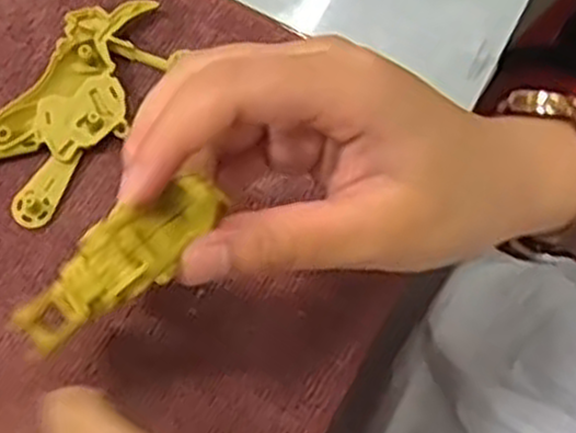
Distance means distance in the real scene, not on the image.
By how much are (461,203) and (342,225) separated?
1.48 inches

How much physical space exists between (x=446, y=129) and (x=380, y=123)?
0.023 meters

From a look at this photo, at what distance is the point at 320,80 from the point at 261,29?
140 millimetres

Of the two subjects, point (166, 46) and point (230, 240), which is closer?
point (230, 240)

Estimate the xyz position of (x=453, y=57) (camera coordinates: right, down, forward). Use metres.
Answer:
(0.069, -0.067, 0.367)

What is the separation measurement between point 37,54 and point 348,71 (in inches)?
6.69

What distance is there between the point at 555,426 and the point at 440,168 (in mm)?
200

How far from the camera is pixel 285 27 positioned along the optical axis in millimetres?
363

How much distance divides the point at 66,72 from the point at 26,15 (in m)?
0.035

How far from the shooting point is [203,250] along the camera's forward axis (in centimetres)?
23.6

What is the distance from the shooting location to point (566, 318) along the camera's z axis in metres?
0.454

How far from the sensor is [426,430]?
0.451 m

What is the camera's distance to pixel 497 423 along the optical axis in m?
0.420

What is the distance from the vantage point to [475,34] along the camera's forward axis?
0.369 meters

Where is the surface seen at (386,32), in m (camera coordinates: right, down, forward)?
(0.041, -0.078, 0.368)

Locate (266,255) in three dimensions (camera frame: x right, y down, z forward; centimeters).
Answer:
(-0.6, 1.1, 24.0)

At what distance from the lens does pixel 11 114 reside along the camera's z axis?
329 mm

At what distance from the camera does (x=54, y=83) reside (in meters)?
0.336

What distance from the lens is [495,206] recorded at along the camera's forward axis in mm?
264
